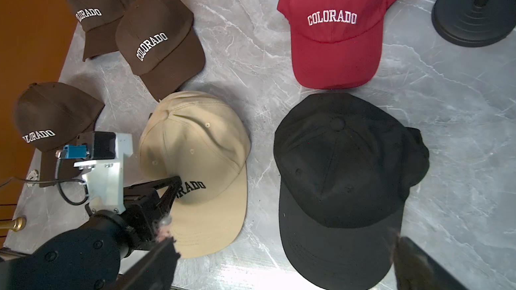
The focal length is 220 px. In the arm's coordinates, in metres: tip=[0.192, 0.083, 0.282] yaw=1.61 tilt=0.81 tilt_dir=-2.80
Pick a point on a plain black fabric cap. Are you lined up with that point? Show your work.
Plain black fabric cap: pixel (352, 160)
Spot straight below the gripper: (331, 217)
Gap right in the image ~ 0.028 m
Gap up in the image ~ 0.058 m
Image right, in the arm's axes = (cos(yaw), sin(yaw)) = (cos(1.61), sin(1.61)) = (-0.039, 0.999)
Image up, in the arm's axes = (-sin(yaw), cos(yaw)) = (-0.999, -0.039)
Move = gap right * image right + gap up * image up = 0.028 * (-0.039, 0.999) + 0.058 * (-0.999, -0.039) = (-0.059, 0.026) m
New position = tip + move = (0.192, 0.083) + (-0.059, 0.026) = (0.133, 0.109) m
Distance to move = sqrt((-0.059)**2 + 0.026**2) = 0.064 m
Lined up (within 0.02 m)? 0.064 >= 0.02, so no
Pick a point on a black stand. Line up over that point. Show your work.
Black stand: pixel (475, 14)
Spot straight below the gripper: (331, 217)
Gap right in the image ~ 0.225 m
Gap up in the image ~ 0.274 m
Image right, in the arm's axes = (cos(yaw), sin(yaw)) = (cos(1.61), sin(1.61)) = (-0.039, 0.999)
Image up, in the arm's axes = (-sin(yaw), cos(yaw)) = (-0.999, -0.039)
Move = gap right * image right + gap up * image up = 0.225 * (-0.039, 0.999) + 0.274 * (-0.999, -0.039) = (-0.283, 0.214) m
New position = tip + move = (0.192, 0.083) + (-0.283, 0.214) = (-0.091, 0.297) m
Distance to move = sqrt((-0.283)**2 + 0.214**2) = 0.355 m
Lined up before the move (within 0.02 m)? 0.355 >= 0.02, so no
